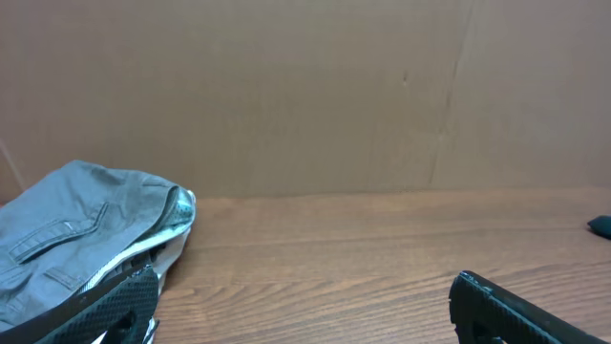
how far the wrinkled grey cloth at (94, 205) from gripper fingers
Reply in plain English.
It measures 43.2 cm.
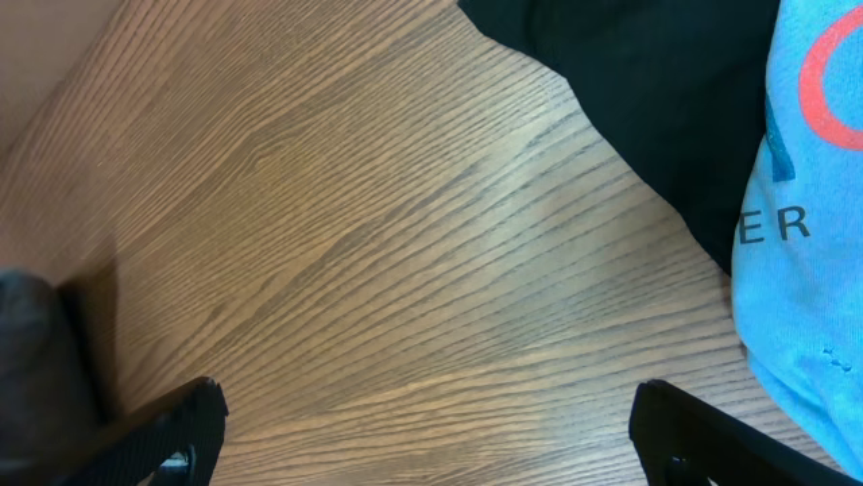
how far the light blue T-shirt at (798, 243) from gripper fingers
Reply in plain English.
It measures 18.4 cm.
